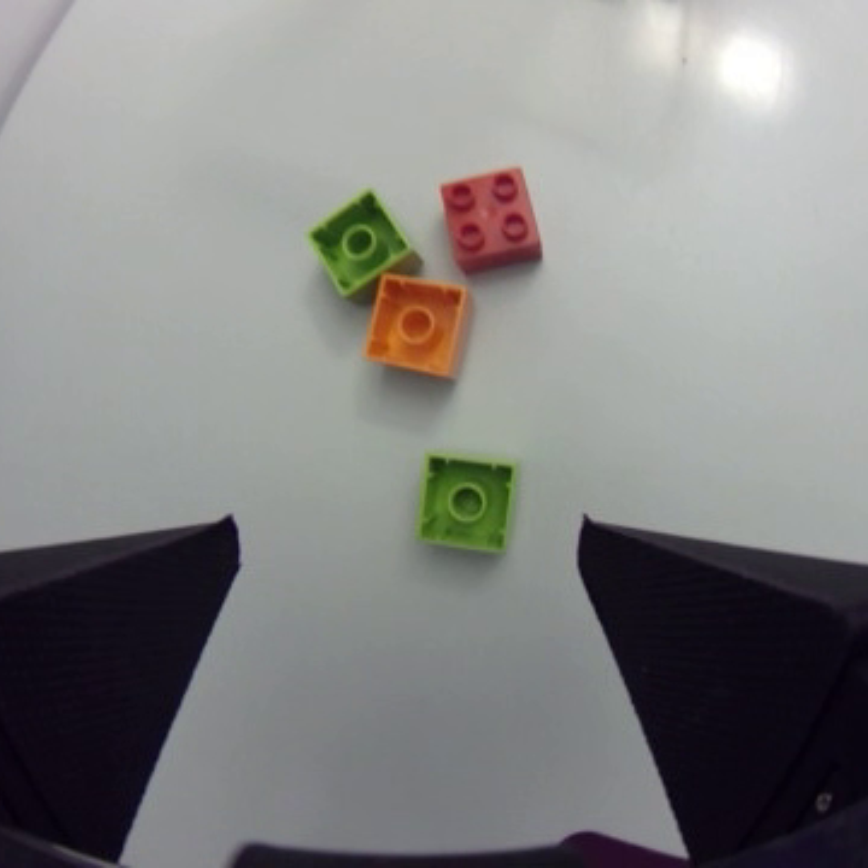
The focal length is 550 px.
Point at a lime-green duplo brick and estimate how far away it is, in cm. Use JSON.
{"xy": [468, 483], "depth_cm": 18.5}
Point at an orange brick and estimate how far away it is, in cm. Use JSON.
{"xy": [420, 305], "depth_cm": 19.9}
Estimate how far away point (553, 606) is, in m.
0.19
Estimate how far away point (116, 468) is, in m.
0.26
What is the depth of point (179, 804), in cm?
24.0
